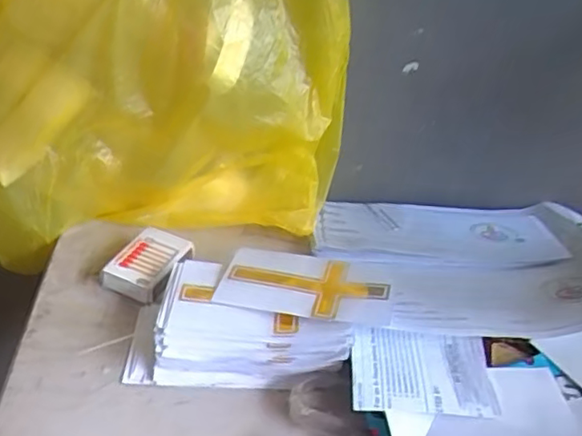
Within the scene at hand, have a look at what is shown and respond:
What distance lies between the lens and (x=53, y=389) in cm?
33.9

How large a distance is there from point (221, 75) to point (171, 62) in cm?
3.2

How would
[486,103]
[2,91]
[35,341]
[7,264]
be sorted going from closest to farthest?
[35,341], [2,91], [7,264], [486,103]

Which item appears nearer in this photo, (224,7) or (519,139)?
(224,7)

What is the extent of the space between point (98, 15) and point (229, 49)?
88 millimetres

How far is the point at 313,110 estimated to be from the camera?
429mm

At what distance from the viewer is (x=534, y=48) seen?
0.534 m

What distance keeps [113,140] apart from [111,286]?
0.321 feet

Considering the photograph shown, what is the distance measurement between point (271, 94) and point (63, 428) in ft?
0.746

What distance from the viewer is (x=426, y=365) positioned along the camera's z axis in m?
0.343

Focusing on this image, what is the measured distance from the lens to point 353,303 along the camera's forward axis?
0.362 m

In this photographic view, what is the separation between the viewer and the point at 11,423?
32.0 cm

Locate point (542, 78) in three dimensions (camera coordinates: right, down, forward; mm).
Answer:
(230, -128, 571)

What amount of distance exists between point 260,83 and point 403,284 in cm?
15.9

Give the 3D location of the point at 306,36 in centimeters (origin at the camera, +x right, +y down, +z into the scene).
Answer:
(1.2, -13.5, 46.2)

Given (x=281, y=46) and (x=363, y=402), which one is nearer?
(x=363, y=402)

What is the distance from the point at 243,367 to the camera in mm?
350

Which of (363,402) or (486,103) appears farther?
(486,103)

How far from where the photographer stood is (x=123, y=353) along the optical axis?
1.194ft

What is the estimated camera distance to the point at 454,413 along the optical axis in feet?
1.051

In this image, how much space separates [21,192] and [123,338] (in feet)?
0.448

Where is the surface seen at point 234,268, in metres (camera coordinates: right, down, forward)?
(-0.035, 0.032, 0.386)

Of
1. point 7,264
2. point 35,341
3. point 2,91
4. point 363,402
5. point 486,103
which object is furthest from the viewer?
point 486,103
